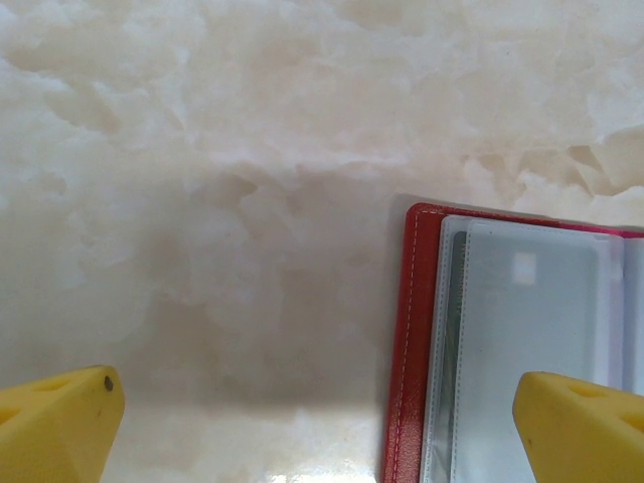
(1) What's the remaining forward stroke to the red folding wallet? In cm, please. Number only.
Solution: 3.9
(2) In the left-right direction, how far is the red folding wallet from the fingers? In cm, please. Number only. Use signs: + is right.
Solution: +3.3
